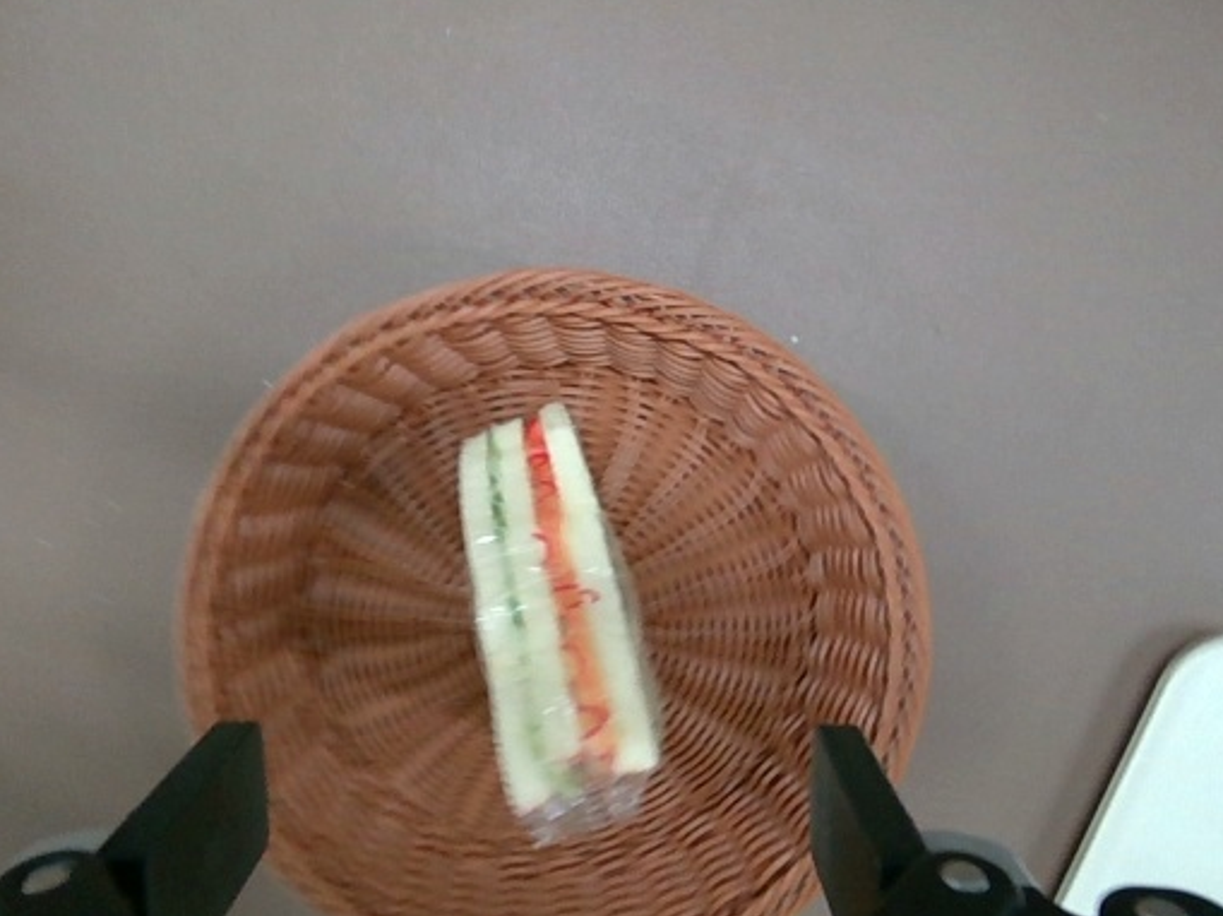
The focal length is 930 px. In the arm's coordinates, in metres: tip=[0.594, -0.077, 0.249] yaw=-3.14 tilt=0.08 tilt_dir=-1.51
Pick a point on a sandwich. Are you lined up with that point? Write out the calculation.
Sandwich: at (553, 616)
Going straight down, the gripper lands at: (580, 547)
Offset right in the picture ≈ -0.009 m
Offset up in the picture ≈ -0.021 m
Picture right, in the arm's axes = (cos(yaw), sin(yaw)) = (cos(-3.14), sin(-3.14)) = (-1.000, -0.002)
Picture up, in the arm's axes = (-sin(yaw), cos(yaw)) = (0.002, -1.000)
Move = offset right · picture right + offset up · picture up = -0.009 · (-1.000, -0.002) + (-0.021) · (0.002, -1.000) = (0.009, 0.021) m
Target = tip + move = (0.594, -0.077) + (0.009, 0.021) = (0.603, -0.056) m
Length of the move = √(0.009² + 0.021²) = 0.023 m
Lined up (within 0.02 m)? 0.023 ≥ 0.02, so no
